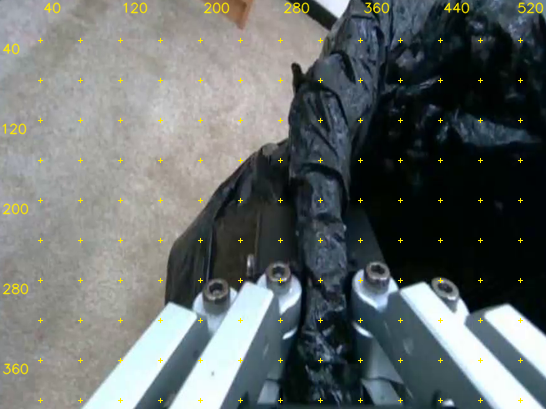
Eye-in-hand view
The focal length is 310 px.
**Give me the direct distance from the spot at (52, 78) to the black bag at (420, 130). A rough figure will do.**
about 556 millimeters

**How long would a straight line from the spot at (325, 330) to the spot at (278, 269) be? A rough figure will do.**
about 18 millimeters

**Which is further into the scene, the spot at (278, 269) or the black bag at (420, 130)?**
the black bag at (420, 130)

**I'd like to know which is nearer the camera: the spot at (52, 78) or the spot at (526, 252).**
the spot at (526, 252)

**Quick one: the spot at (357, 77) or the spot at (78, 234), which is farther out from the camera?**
the spot at (78, 234)

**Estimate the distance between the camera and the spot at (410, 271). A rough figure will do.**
about 231 millimeters

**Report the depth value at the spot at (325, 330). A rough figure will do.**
about 85 millimeters

